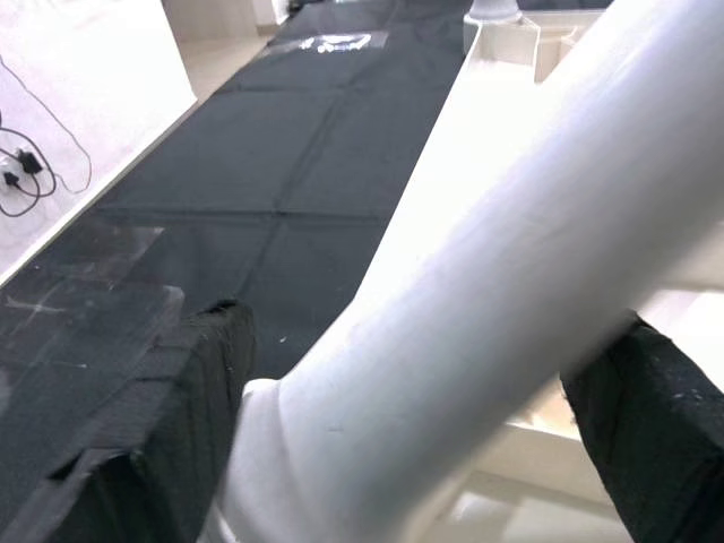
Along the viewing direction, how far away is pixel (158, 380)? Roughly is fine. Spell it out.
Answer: sixty-six millimetres
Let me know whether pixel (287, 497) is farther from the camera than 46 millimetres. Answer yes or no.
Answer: yes
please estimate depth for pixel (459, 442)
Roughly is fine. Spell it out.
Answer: seventy-eight millimetres
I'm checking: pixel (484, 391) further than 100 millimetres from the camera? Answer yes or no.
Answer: no
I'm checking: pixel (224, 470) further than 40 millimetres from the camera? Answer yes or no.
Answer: yes
